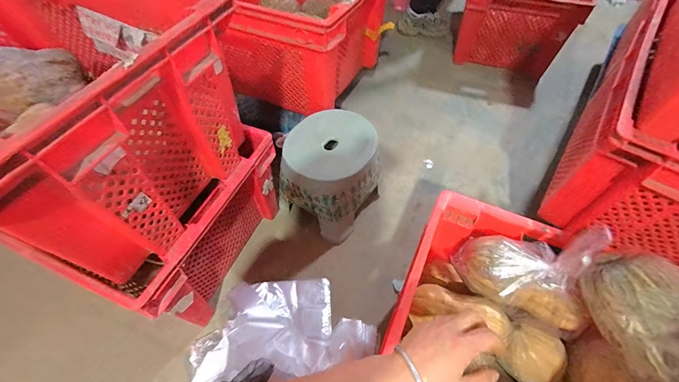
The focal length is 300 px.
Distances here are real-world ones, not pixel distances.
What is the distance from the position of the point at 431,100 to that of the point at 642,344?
1.044 m

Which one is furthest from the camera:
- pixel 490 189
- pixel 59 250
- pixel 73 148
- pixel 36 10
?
pixel 490 189

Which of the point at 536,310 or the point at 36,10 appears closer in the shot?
the point at 536,310

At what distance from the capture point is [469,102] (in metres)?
1.253

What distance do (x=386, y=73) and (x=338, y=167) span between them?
0.731m

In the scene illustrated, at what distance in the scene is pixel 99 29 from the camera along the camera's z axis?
0.640 meters

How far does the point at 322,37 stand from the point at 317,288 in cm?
62.4

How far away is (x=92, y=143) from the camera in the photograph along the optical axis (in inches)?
13.45

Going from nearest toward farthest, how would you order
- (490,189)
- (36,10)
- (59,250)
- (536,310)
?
(59,250)
(536,310)
(36,10)
(490,189)

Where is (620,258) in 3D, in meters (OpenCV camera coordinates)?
(0.364, 0.087, 0.392)

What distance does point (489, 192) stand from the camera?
3.250 ft

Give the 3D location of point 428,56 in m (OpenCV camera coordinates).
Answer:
(0.415, -0.626, 1.413)

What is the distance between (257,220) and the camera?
90.4 cm

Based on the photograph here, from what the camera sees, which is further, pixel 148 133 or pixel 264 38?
pixel 264 38

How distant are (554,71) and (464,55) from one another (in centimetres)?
38.8

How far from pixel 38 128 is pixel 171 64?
16.2 cm

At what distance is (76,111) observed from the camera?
12.06 inches

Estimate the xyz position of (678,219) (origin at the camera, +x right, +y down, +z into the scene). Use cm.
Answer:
(62.2, 5.3, 55.7)

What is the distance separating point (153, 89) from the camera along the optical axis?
1.389 ft

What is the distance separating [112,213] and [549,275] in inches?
24.75

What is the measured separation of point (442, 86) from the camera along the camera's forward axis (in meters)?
1.300

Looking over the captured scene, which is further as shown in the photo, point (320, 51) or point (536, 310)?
point (320, 51)

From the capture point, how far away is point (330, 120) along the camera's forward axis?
0.807m
